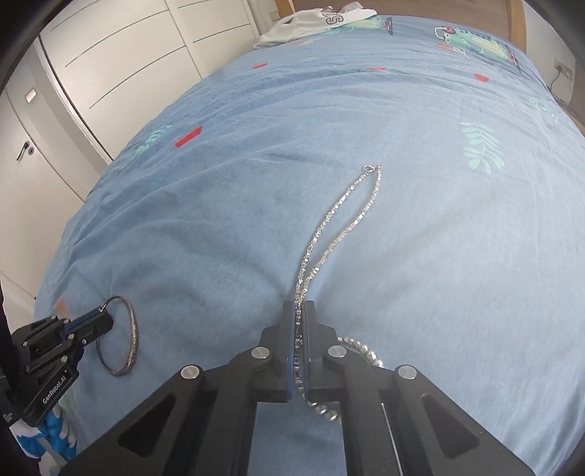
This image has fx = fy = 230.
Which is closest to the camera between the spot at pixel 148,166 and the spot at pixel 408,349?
spot at pixel 408,349
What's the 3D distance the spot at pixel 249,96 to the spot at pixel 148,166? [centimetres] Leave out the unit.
18.4
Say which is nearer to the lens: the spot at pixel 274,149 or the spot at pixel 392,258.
spot at pixel 392,258
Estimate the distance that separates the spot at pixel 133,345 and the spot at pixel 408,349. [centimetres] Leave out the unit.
18.0
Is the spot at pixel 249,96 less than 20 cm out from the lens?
no
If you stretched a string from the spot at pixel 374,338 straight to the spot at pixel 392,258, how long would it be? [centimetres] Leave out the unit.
4.3
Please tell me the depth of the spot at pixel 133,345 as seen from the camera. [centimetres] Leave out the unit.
12.5
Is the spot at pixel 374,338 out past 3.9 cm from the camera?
yes
